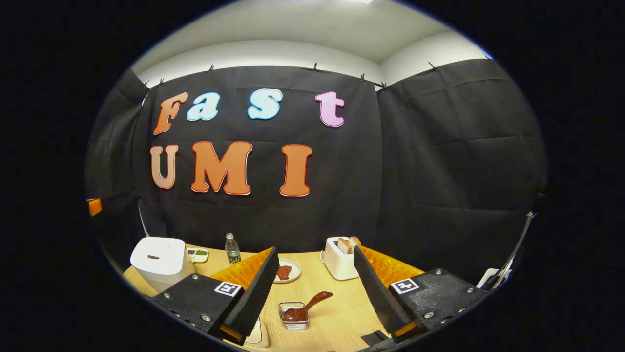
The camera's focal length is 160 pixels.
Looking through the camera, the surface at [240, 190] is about 75.0 centimetres away.
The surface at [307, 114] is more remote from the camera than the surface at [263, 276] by 73.6 centimetres.
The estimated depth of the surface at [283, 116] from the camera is 79.3 centimetres.
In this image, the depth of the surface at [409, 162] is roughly 76.8 centimetres.
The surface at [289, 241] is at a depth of 82.7 centimetres.
